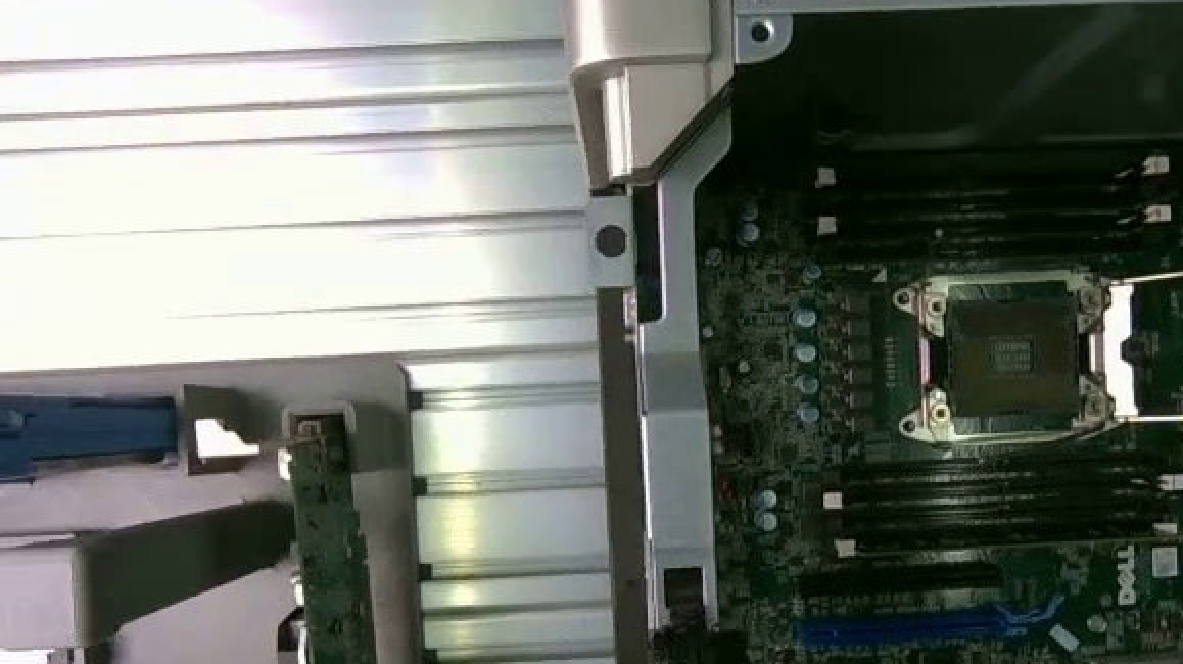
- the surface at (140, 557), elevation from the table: 0.114 metres.
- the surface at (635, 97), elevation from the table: 0.166 metres.
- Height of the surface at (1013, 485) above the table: 0.019 metres.
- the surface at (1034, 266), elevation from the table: 0.020 metres.
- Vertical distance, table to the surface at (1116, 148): 0.022 metres.
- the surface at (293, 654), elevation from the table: 0.079 metres.
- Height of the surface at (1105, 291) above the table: 0.024 metres.
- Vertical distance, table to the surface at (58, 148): 0.000 metres.
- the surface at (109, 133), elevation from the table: 0.000 metres.
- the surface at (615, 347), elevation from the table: 0.018 metres.
